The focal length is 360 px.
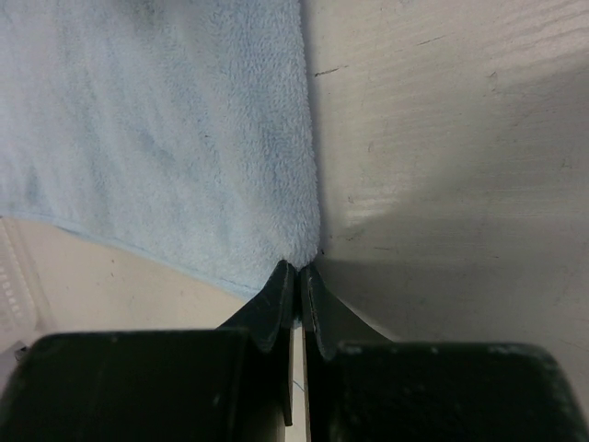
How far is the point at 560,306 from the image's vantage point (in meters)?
0.099

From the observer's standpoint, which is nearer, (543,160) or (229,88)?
(543,160)

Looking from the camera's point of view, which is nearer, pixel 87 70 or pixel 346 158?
pixel 346 158

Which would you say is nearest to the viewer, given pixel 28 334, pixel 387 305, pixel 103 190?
pixel 387 305

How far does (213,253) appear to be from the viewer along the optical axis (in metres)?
0.181

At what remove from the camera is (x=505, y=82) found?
93 millimetres

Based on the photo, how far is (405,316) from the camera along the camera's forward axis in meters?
0.131

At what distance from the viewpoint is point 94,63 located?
7.83 inches

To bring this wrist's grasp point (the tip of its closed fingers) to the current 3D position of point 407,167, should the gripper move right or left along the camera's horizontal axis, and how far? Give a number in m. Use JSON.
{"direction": "right", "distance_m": 0.035}

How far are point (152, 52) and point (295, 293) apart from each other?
12.8cm

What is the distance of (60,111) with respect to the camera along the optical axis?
0.799 ft

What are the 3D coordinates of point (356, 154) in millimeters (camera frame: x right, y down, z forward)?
(19, -25, 125)

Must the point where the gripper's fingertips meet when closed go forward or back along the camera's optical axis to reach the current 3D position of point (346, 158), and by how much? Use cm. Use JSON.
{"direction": "back", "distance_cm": 2.1}

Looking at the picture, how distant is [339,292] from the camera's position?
0.147m

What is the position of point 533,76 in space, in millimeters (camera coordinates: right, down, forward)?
(58, -37, 89)

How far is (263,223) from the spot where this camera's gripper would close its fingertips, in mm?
24

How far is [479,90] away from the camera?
0.098m

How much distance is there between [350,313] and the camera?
89mm

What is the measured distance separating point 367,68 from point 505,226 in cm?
6.4

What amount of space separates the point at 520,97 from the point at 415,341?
3.40 inches

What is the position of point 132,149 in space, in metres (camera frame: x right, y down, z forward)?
(-0.094, -0.043, 0.199)

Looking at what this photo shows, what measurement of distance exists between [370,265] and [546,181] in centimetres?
6.2

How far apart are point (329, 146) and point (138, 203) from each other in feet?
0.443

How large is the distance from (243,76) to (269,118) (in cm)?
1.9

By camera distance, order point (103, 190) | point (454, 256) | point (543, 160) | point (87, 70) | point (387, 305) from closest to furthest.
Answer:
point (543, 160) → point (454, 256) → point (387, 305) → point (87, 70) → point (103, 190)

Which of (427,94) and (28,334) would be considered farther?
(28,334)

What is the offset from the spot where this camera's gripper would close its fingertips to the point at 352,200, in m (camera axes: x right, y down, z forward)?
(0.020, -0.027, -0.018)
